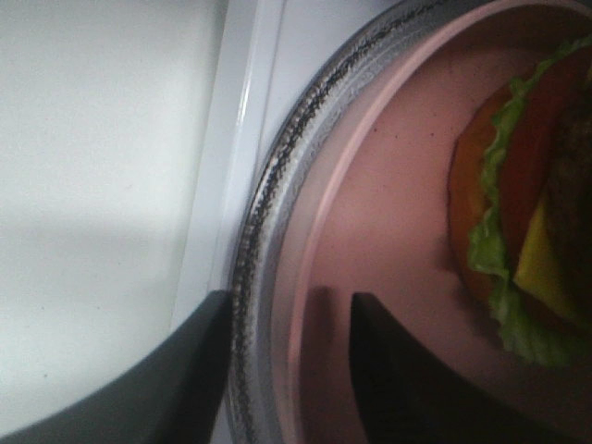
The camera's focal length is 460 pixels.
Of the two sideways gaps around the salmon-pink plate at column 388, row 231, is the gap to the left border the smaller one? No
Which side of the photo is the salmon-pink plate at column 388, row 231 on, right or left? Right
